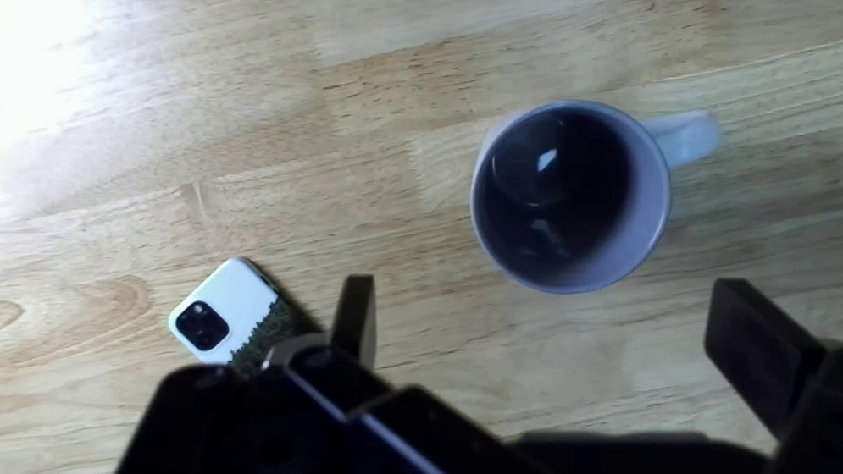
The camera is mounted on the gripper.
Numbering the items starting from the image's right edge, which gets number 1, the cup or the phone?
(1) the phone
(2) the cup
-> (2)
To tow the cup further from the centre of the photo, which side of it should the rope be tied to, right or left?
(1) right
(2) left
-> (1)
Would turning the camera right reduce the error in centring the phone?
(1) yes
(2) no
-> (2)
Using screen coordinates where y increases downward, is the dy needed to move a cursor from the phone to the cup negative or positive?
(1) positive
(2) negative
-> (2)
